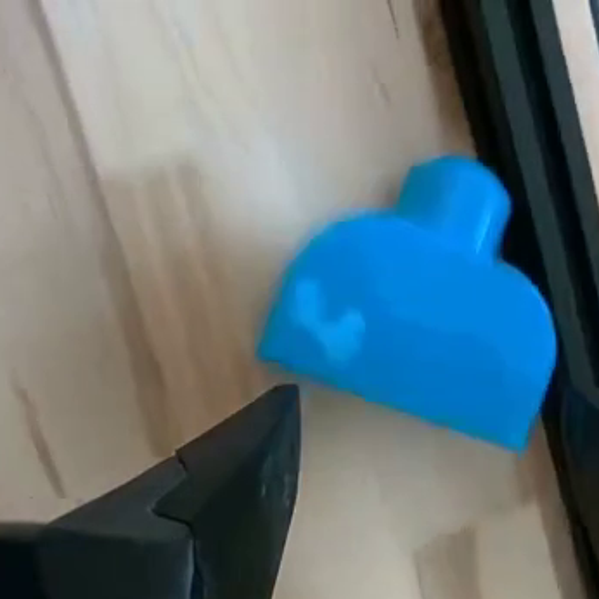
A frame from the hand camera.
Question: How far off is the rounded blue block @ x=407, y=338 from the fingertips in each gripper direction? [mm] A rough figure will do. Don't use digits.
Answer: left four millimetres; up eleven millimetres; forward ten millimetres

